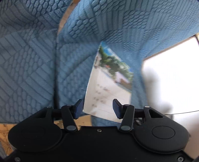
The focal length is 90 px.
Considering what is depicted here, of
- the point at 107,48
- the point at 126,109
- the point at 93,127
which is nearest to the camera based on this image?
the point at 93,127

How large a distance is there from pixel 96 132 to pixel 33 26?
0.197 metres

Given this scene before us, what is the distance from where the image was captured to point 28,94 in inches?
4.55

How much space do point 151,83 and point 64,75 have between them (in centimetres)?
41.5

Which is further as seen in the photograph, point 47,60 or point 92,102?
point 92,102

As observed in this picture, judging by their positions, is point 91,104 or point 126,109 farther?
point 91,104

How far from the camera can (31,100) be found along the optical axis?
11.8 cm

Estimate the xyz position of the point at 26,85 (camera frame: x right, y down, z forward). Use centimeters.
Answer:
(-11.5, 1.1, 11.6)

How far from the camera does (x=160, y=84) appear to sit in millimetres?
377

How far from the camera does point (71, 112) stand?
9.0 centimetres

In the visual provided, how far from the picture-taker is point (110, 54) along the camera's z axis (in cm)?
25.6

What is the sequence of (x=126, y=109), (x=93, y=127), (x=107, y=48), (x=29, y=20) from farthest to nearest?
(x=107, y=48) → (x=29, y=20) → (x=126, y=109) → (x=93, y=127)

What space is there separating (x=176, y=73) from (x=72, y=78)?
1.409 feet

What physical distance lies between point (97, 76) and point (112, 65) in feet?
0.220

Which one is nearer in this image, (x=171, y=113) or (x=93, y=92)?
(x=93, y=92)

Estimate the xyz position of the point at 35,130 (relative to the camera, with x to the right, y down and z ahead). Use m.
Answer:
(-0.045, 0.037, 0.046)

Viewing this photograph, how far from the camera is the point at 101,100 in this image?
0.210m

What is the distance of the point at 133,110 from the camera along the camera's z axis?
0.087m

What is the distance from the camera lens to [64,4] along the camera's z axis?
110mm

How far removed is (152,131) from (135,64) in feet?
1.098

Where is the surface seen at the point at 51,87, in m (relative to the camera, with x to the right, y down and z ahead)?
(-0.081, 0.016, 0.145)

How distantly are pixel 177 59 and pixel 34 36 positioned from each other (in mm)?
514

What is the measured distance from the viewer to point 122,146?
4.2 cm
